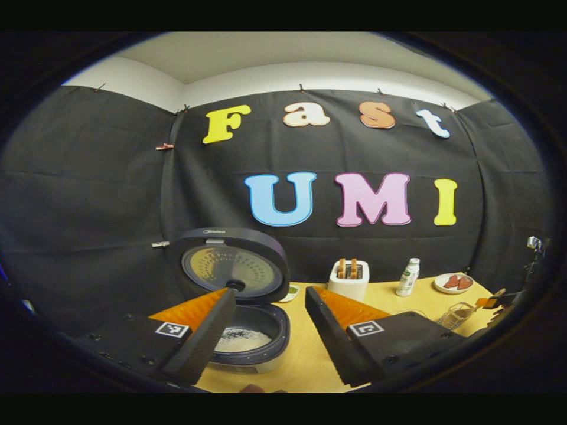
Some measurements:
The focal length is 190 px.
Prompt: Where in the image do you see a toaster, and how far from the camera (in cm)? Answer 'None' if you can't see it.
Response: (346, 278), 57.7cm

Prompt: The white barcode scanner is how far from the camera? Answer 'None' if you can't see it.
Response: None

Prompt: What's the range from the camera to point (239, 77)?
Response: 95.3cm

